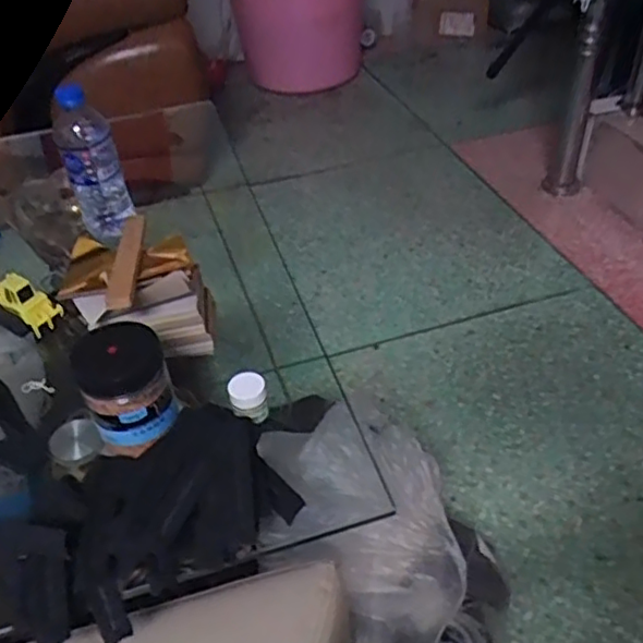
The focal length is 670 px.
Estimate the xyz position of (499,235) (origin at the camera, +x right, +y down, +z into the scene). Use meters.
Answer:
(0.497, -0.239, 1.869)

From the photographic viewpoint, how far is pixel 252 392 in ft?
2.049

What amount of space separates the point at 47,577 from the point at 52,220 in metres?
0.813

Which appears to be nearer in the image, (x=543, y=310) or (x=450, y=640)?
(x=450, y=640)

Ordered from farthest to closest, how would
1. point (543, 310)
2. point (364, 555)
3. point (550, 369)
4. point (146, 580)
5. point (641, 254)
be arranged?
point (641, 254) → point (543, 310) → point (550, 369) → point (364, 555) → point (146, 580)

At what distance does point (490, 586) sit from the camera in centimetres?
86.9

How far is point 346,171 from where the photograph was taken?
207.3 cm

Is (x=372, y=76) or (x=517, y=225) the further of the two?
(x=372, y=76)

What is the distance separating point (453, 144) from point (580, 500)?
153.7cm

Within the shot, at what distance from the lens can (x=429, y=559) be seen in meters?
0.738

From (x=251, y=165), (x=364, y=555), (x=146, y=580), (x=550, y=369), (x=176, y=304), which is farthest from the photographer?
(x=251, y=165)

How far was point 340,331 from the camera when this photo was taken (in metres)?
1.452

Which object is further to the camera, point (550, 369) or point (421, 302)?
point (421, 302)

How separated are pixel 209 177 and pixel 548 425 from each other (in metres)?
1.211

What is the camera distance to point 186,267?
2.291 feet

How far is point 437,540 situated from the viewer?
73.3cm

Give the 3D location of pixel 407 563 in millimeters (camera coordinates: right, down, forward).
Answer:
(95, 270, 746)

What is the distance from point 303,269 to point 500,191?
849mm

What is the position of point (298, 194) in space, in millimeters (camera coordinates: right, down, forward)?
(-68, -370, 1951)

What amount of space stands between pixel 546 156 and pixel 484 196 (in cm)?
34.0

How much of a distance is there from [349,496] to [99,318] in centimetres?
32.5

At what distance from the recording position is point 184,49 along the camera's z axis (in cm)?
165.2

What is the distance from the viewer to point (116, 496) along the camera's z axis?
54.2cm
